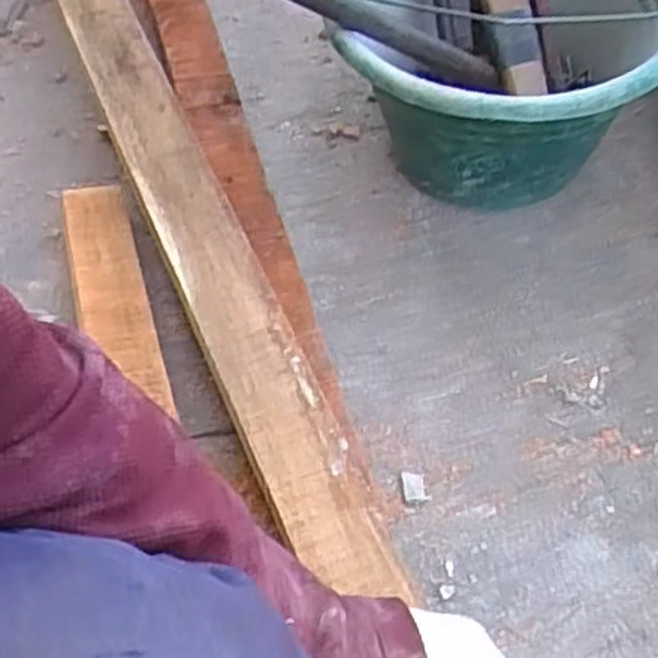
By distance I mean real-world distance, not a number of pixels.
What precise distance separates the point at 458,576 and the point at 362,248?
27.0cm

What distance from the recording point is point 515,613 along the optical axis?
1.711 feet

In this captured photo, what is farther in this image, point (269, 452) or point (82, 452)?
point (269, 452)

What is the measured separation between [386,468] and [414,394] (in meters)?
0.061

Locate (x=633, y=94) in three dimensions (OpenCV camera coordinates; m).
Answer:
(0.200, -0.154, 0.549)

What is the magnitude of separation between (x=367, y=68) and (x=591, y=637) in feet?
1.287

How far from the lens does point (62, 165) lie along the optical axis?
75.4 centimetres

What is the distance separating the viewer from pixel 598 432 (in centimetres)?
58.4

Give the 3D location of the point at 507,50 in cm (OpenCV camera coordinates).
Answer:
(13.8, -21.6, 64.7)

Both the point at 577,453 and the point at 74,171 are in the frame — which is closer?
the point at 577,453

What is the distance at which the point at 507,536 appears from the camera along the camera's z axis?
0.548 metres

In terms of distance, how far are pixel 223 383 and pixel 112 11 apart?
0.380 meters

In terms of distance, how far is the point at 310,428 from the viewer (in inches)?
20.16

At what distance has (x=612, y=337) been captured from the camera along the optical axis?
2.055ft

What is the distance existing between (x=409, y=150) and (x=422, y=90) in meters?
0.110

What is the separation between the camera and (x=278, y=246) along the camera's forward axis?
645 millimetres

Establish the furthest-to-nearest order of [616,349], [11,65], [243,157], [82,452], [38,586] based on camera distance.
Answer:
1. [11,65]
2. [243,157]
3. [616,349]
4. [82,452]
5. [38,586]

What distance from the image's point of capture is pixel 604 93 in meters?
0.544

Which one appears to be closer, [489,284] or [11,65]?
[489,284]

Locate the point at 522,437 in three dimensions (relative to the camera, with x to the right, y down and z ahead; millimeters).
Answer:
(133, 74, 586)

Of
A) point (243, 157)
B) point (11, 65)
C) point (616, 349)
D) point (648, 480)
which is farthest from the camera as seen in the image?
point (11, 65)

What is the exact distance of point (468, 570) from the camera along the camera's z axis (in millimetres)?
537

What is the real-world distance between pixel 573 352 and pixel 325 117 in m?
0.317
